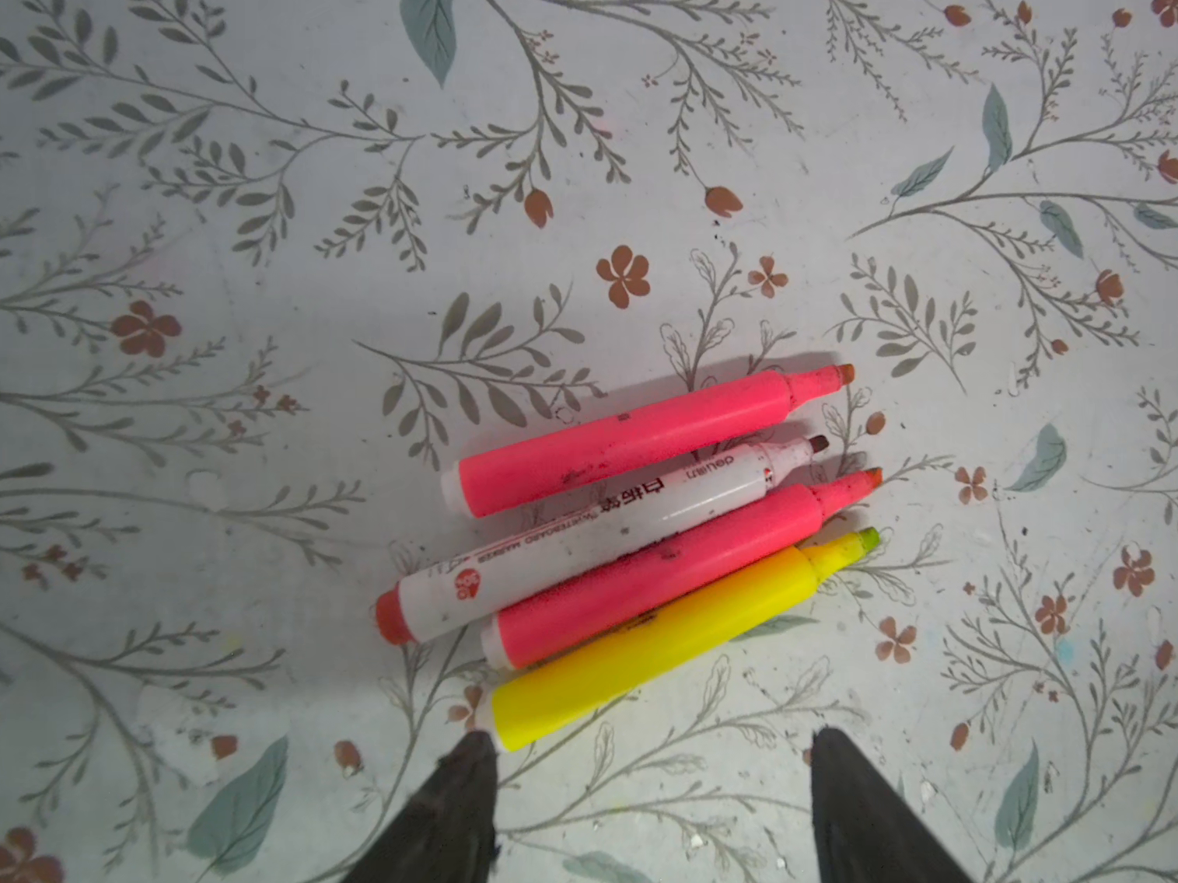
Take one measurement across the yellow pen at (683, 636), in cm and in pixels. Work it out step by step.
Real span ≈ 1.5 cm
Opposite edges: (666, 604), (693, 656)
Span in pixels = √((693 − 666)² + (656 − 604)²) = 59 px
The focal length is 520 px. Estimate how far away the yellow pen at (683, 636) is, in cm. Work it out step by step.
Depth = focal length × real span ÷ span in pixels = 520 × 1.5 ÷ 59 = 13.2 cm
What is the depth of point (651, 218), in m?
0.161
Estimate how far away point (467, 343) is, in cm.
15.0
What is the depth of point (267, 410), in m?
0.141
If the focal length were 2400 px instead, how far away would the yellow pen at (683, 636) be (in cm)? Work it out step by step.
Depth = focal length × real span ÷ span in pixels = 2400 × 1.5 ÷ 59 = 61.0 cm
